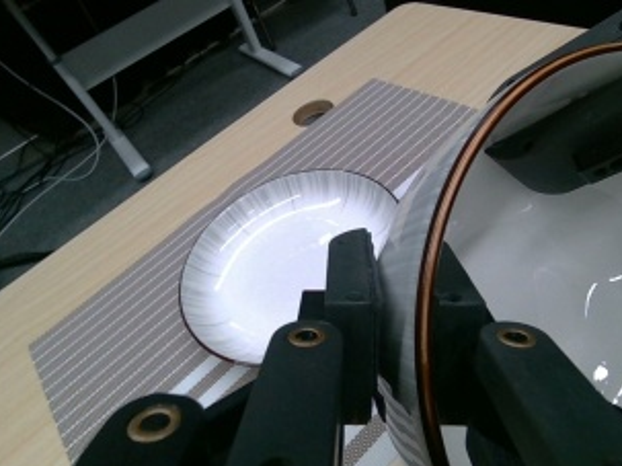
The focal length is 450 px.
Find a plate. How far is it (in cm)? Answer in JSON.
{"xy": [261, 249], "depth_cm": 37.9}
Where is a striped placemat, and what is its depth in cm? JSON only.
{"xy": [122, 354], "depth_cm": 35.8}
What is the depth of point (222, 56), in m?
2.25
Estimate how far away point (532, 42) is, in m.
0.48
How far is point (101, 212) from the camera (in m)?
1.64
